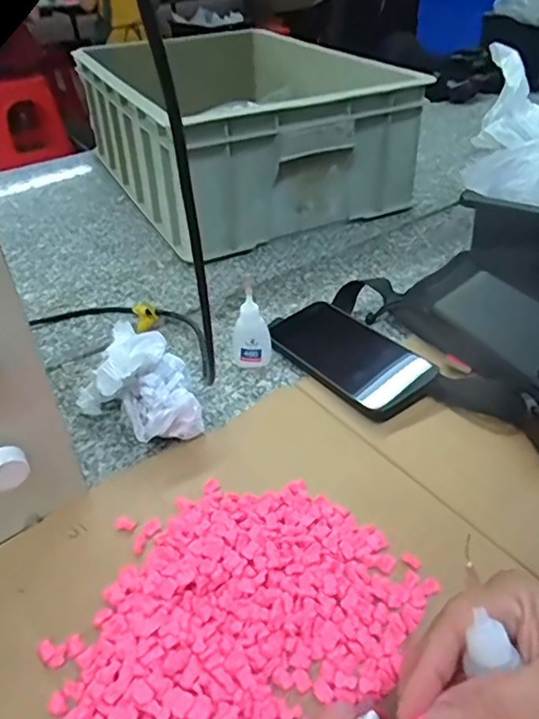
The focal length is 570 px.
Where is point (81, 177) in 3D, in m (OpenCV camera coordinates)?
(-0.313, -0.303, 0.944)

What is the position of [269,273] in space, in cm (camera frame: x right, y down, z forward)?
(0.0, -10.2, 67.6)

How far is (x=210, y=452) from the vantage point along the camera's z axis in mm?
451

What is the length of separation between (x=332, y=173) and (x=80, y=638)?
58.3cm

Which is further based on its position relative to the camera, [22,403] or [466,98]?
[466,98]

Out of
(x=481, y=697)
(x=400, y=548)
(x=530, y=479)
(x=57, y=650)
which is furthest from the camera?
(x=530, y=479)

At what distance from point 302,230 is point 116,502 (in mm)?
460

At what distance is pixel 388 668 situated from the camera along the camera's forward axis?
0.993ft

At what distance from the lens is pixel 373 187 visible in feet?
2.491

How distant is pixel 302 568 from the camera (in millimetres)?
344

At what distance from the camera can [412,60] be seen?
4.278ft

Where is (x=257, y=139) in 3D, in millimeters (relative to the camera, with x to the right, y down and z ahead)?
(-14, -245, 632)

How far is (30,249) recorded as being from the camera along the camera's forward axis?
751 millimetres

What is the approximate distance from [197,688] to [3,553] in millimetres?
171

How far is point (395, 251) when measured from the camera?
2.326 ft

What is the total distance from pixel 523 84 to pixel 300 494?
25.12 inches

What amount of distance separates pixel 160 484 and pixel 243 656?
0.489 feet

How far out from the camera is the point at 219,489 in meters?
0.406

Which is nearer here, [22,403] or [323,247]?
[22,403]

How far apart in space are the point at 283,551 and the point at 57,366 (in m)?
0.310

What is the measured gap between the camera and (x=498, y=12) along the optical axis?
1.484m

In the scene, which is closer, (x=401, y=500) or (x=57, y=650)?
(x=57, y=650)

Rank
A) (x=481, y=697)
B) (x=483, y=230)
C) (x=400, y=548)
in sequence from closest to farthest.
(x=481, y=697)
(x=400, y=548)
(x=483, y=230)
